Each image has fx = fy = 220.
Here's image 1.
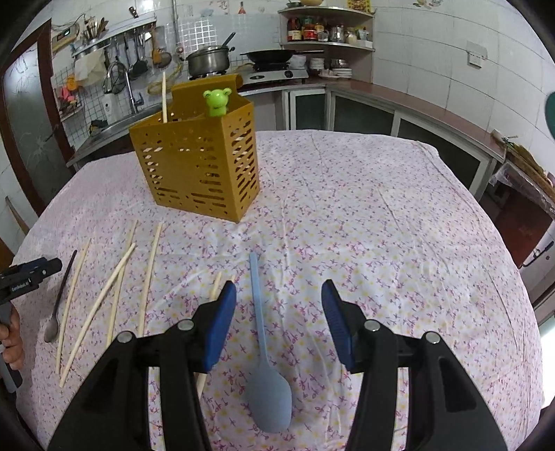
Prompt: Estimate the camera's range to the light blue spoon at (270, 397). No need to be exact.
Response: ~12 centimetres

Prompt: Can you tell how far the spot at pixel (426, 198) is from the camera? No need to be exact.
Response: ~28 centimetres

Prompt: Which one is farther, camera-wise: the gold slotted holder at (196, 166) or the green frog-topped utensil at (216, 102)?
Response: The gold slotted holder

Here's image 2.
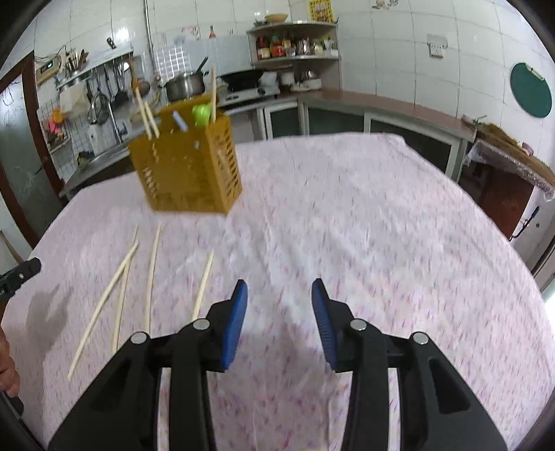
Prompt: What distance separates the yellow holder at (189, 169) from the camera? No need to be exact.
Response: ~27 centimetres

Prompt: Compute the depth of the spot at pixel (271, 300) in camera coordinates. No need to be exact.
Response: ~19 centimetres

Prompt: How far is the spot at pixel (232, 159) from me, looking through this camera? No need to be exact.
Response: ~31 centimetres

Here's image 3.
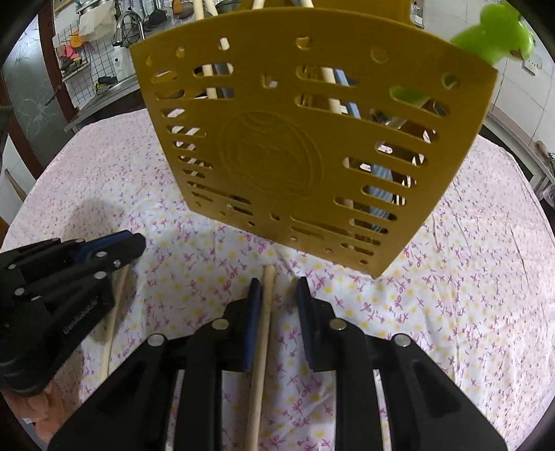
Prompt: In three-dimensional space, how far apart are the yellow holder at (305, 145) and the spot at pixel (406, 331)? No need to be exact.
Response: ~12 centimetres

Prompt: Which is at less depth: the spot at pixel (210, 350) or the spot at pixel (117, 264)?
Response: The spot at pixel (210, 350)

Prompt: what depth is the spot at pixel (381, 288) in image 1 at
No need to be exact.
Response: ~19 centimetres

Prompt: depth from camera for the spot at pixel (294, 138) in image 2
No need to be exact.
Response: ~52 centimetres

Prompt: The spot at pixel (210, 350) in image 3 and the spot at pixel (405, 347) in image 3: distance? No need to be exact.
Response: ~7 centimetres

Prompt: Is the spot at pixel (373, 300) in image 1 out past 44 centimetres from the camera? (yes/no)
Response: No

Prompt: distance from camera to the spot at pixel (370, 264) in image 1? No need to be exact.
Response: ~21 centimetres

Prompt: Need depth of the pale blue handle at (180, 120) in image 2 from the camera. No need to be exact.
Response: ~29 centimetres

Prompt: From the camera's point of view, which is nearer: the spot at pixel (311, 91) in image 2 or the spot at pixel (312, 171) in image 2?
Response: The spot at pixel (312, 171) in image 2

